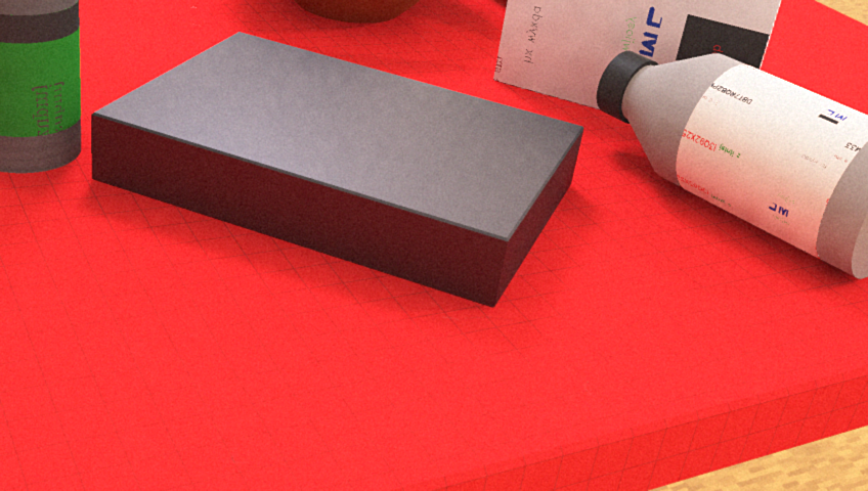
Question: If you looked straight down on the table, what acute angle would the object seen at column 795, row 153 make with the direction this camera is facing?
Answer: 48 deg

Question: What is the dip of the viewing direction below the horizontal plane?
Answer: 30 deg

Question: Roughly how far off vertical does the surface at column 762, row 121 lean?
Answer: 44 deg

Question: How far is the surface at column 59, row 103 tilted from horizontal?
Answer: 90 deg

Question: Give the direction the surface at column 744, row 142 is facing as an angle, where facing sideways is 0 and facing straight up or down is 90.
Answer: 23 deg

